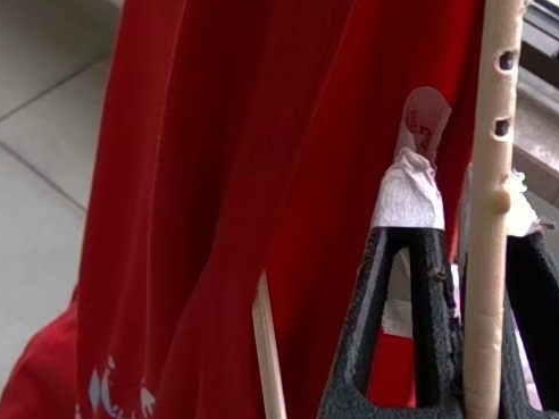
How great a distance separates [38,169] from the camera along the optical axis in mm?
1056

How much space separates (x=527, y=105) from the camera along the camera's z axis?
79.9cm

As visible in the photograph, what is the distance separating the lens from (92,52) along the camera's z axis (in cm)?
119.5

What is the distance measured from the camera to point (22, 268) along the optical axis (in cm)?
96.4

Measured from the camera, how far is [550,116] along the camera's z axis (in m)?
0.79

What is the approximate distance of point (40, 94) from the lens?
113.5 centimetres

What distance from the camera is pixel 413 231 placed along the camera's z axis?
105 millimetres

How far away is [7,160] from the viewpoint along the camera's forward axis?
1.06 meters

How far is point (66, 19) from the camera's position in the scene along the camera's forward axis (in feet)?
4.04
